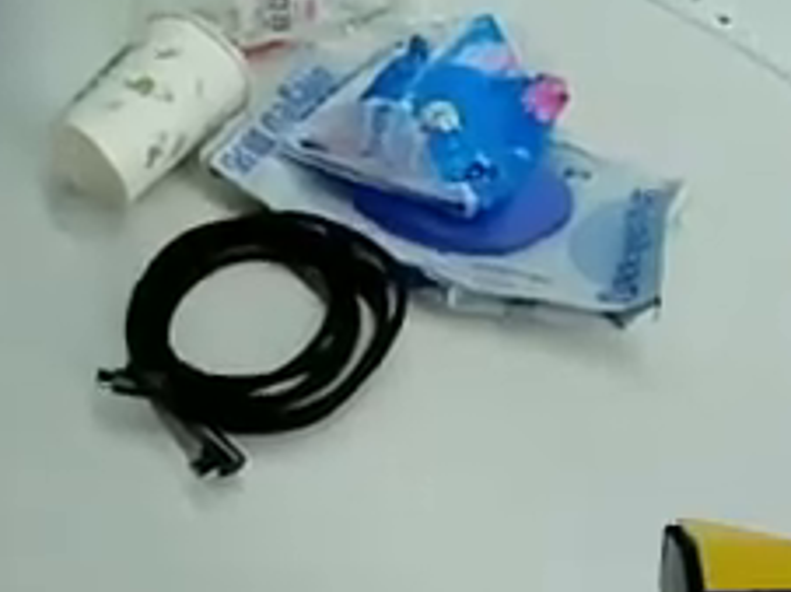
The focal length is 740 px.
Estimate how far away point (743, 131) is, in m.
0.381
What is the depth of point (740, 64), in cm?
43.4
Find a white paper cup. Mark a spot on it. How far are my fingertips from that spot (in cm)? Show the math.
Where the fingertips would meet: at (367, 503), depth: about 12.8 cm
White paper cup: at (173, 85), depth: about 32.9 cm
Ahead = object depth - fingertip depth = 32.9 - 12.8 = 20.1 cm
Right of the fingertips: about -7.1 cm
Down from the fingertips: about -10.8 cm
Distance = sqrt(ahead^2 + right^2 + down^2) = sqrt(20.1^2 + (-7.1)^2 + (-10.8)^2) = 23.9 cm
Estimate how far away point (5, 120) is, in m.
0.405
